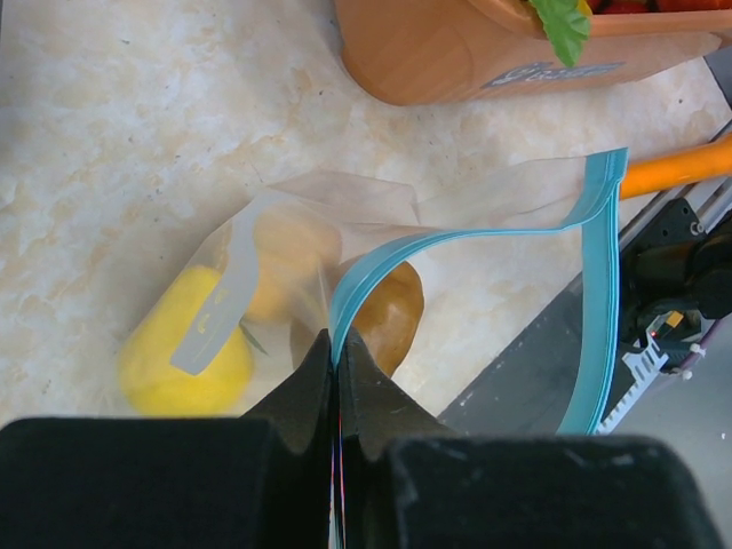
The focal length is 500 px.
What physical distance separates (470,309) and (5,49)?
1.251 ft

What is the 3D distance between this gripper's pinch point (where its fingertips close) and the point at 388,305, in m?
0.12

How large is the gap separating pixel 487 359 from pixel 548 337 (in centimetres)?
6.7

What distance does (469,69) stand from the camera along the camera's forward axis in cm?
31.2

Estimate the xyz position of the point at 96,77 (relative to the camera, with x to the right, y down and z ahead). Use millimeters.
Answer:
(-180, -132, 319)

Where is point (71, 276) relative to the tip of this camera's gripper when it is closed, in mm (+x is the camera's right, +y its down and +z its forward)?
(-181, -18, 156)

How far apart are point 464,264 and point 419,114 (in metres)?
0.13

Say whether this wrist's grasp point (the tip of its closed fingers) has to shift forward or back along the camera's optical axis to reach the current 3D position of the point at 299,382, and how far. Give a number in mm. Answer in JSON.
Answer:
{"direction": "back", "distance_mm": 50}

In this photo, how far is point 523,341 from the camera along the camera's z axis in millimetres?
441

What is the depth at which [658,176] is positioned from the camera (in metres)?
0.48

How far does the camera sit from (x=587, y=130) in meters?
0.49

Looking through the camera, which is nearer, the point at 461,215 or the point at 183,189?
the point at 183,189

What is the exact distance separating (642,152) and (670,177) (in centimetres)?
4.3

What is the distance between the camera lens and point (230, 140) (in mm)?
352

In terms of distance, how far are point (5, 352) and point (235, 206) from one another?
6.73 inches

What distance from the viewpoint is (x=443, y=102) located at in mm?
396

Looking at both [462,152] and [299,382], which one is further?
[462,152]

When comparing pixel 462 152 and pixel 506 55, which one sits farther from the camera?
pixel 462 152

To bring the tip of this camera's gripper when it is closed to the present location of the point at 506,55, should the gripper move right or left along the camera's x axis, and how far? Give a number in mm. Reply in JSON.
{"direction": "right", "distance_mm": 88}

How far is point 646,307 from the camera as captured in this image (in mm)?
472

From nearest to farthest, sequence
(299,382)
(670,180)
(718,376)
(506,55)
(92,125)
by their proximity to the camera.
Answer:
1. (299,382)
2. (506,55)
3. (92,125)
4. (670,180)
5. (718,376)

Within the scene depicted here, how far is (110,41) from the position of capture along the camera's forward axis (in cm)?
32.3

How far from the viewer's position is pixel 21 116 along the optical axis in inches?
11.78

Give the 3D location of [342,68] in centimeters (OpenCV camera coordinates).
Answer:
(-1.9, -16.4, 39.0)

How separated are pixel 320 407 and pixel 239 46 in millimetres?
343

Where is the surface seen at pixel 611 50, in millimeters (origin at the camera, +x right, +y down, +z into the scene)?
(158, -144, 325)

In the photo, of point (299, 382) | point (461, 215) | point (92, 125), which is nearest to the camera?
point (299, 382)
